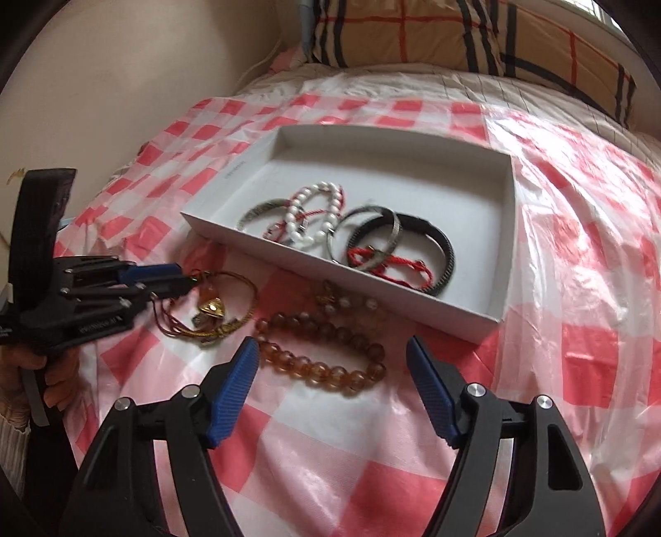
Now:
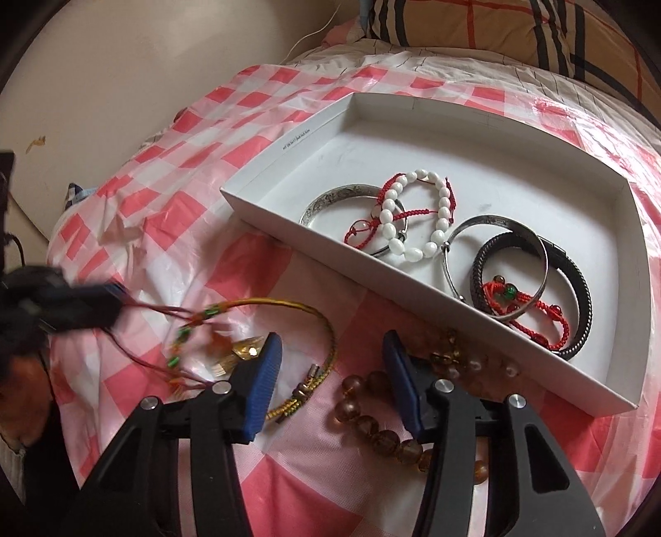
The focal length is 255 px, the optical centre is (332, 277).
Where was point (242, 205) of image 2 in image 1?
[197, 222]
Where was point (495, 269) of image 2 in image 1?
[368, 241]
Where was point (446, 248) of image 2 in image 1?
[330, 233]
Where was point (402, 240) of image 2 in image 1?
[300, 232]
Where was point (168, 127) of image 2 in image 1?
[133, 160]
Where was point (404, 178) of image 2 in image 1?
[307, 190]
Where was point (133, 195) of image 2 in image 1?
[110, 222]
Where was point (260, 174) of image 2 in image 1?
[209, 198]
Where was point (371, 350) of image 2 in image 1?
[278, 302]
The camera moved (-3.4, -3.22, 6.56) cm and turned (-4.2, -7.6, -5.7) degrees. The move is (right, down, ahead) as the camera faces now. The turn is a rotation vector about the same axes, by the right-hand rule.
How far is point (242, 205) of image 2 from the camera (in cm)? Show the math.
In image 1: (197, 222)
Lens distortion: too large to triangulate
Depth by eye ≈ 16.5 cm
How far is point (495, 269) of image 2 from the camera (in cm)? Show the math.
In image 1: (368, 241)
Lens distortion: too large to triangulate
Depth by eye ≈ 12.0 cm
